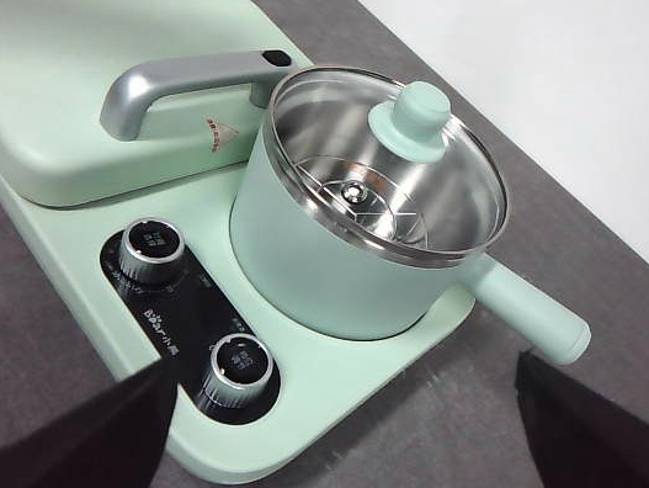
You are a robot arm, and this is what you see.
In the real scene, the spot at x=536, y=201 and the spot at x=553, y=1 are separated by 22.8cm, point to point.
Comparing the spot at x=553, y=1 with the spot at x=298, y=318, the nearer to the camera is the spot at x=298, y=318.
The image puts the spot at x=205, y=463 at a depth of 26.9cm.
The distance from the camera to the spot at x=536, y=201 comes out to 64.0cm.
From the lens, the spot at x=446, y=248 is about 35.7cm away.
